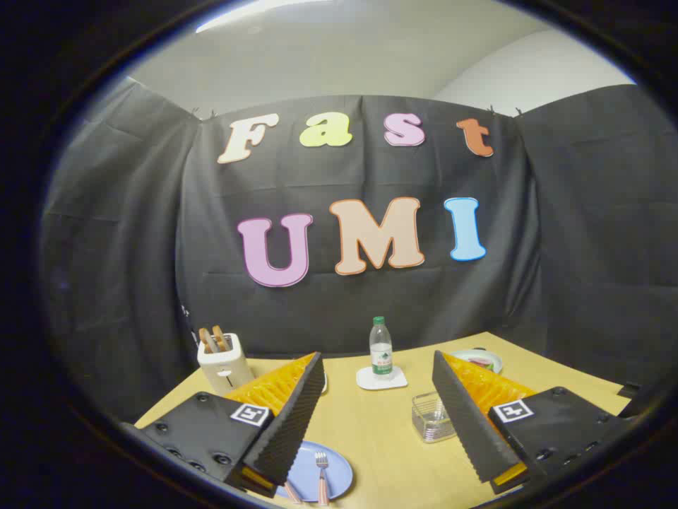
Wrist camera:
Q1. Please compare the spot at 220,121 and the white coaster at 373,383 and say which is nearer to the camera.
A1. Of the spot at 220,121 and the white coaster at 373,383, the lower depth value goes to the white coaster at 373,383.

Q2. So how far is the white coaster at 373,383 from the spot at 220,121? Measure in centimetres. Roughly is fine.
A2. The real-world distance between the white coaster at 373,383 and the spot at 220,121 is approximately 147 centimetres.

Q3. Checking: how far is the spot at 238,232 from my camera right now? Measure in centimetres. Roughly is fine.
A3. From the viewpoint of this photo, the spot at 238,232 is 87 centimetres away.

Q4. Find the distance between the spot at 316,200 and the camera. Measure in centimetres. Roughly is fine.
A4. In camera coordinates, the spot at 316,200 has a depth of 87 centimetres.

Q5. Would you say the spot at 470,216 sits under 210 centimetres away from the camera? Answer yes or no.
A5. Yes.

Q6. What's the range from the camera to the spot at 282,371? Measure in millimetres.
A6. From where the picture was taken, the spot at 282,371 is about 115 millimetres away.

